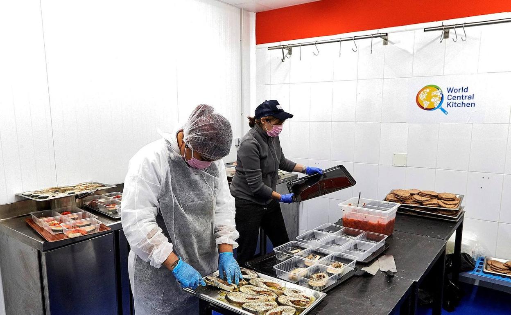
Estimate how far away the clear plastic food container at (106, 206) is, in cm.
249.2
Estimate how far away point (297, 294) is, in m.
1.501
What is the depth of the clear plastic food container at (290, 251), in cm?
192.4
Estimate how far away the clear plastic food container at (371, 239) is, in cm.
209.4
